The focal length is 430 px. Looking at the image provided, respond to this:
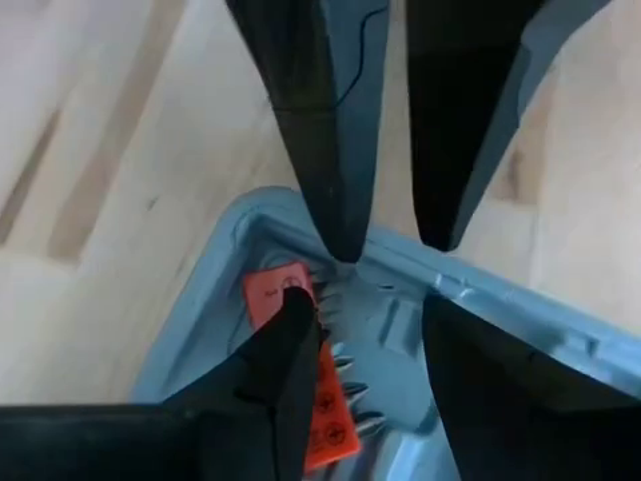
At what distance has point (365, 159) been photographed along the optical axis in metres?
0.095

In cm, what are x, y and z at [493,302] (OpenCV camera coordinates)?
(4.8, 1.7, 11.9)

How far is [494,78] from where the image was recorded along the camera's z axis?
10.2 centimetres

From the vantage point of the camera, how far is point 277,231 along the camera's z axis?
0.409ft

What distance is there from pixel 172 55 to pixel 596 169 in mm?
147

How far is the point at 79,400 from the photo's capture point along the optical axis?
12.0cm

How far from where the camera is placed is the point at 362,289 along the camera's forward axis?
12.7 centimetres

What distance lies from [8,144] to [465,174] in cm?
13.6

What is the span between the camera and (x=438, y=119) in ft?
0.380

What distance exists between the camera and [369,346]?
0.123 meters

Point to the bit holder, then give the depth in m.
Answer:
[331,424], 0.113 m

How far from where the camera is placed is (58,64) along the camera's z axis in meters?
0.142

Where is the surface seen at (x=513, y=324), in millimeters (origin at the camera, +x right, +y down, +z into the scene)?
(54, 23, 120)

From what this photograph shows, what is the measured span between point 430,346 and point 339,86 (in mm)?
61

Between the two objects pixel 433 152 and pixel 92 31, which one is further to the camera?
pixel 92 31

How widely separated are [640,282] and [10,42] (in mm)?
219
